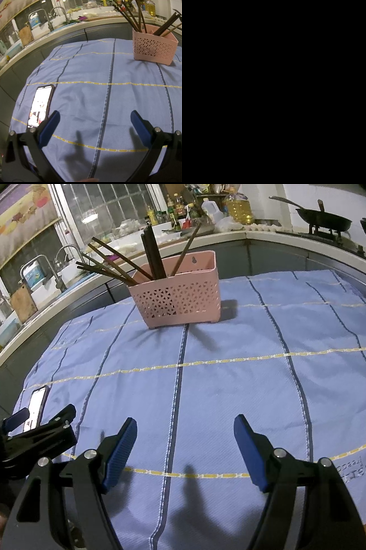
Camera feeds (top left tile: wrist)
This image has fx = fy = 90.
farther item, the surface at x=37, y=36 vs the sink at pixel x=51, y=26:
The surface at x=37, y=36
the lit phone at pixel x=41, y=106 camera range:
21 centimetres
d(the blue striped tablecloth at pixel x=107, y=87, the pink perforated basket at pixel x=154, y=47):
20 centimetres
the lit phone at pixel x=41, y=106 to the surface at x=95, y=78 dist:
17 centimetres
the surface at x=22, y=94 rearward offset from the surface at x=95, y=78:
4 centimetres
